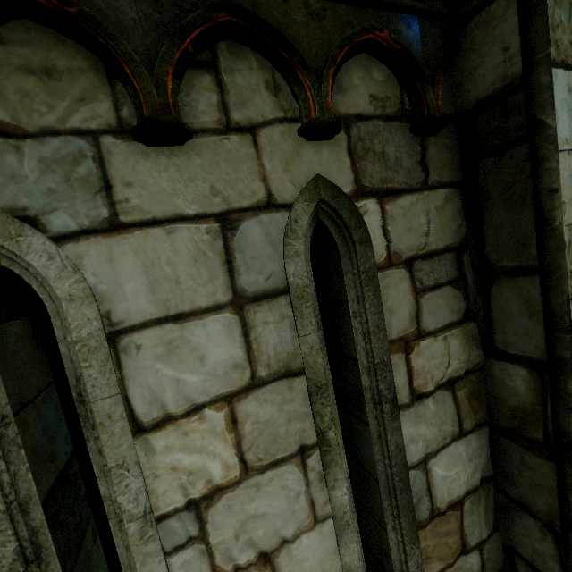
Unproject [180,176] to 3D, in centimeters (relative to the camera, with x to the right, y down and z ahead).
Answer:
(-33, -34, 88)

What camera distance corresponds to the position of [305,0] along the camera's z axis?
0.98 m

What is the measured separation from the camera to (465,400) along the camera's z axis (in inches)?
54.6

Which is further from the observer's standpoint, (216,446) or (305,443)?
(305,443)

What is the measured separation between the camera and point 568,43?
3.73 ft

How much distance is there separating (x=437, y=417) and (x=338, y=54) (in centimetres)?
154

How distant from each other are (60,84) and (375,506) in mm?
1944

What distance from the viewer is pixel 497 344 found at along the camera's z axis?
1323 mm

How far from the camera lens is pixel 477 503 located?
145cm

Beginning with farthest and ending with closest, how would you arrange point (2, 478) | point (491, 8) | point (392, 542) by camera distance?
1. point (392, 542)
2. point (491, 8)
3. point (2, 478)

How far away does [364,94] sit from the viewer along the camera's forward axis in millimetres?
1121

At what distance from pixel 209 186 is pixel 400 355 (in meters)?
1.01

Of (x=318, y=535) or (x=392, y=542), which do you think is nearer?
(x=318, y=535)

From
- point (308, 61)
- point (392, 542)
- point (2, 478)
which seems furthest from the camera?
point (392, 542)

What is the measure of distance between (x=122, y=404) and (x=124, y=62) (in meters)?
0.95

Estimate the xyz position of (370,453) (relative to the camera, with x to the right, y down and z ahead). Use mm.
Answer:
(374, 743, 1268)

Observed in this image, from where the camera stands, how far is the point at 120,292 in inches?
32.6

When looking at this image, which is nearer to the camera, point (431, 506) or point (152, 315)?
point (152, 315)

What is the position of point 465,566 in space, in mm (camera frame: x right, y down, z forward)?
(891, 1393, 1422)

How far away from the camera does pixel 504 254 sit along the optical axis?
123cm

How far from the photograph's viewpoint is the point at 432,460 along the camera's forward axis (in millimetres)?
1317

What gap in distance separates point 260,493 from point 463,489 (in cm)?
106

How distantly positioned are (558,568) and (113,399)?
2.02 metres
